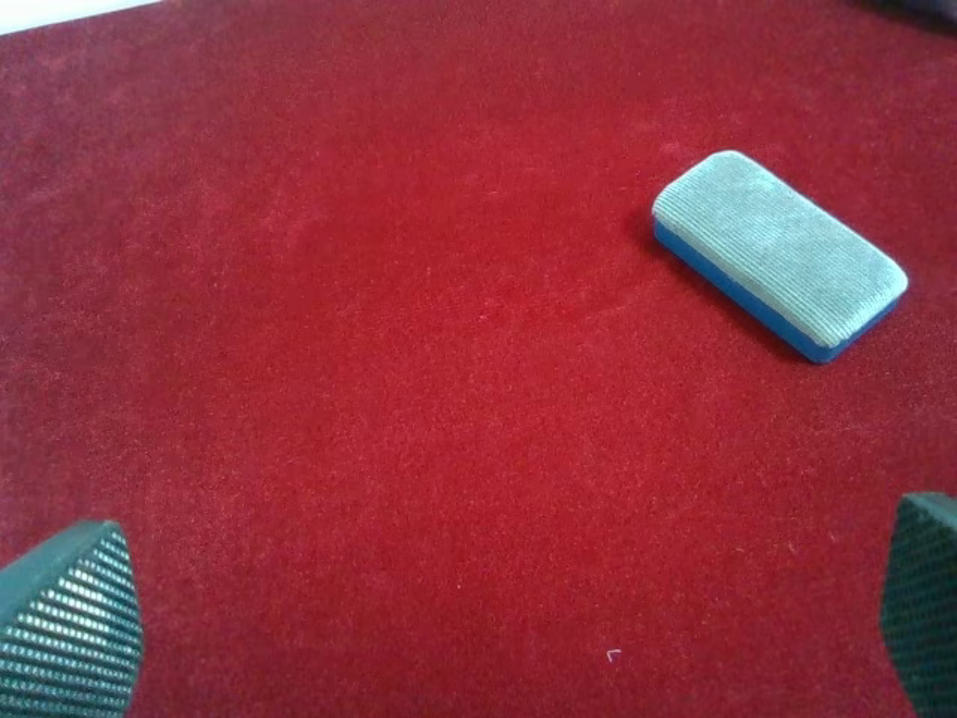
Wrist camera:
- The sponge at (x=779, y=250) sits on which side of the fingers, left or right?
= right
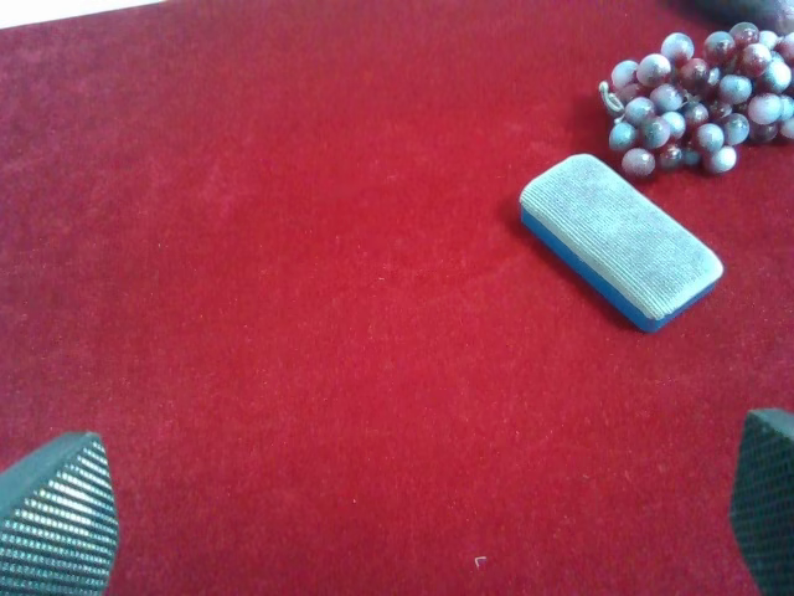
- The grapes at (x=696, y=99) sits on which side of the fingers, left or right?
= right
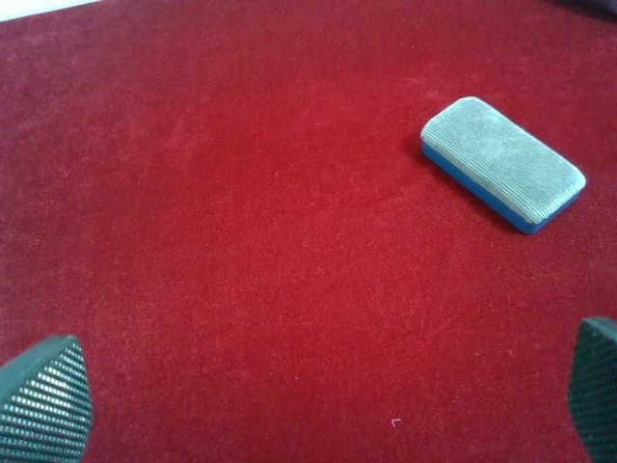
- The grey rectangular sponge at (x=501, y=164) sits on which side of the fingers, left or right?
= right
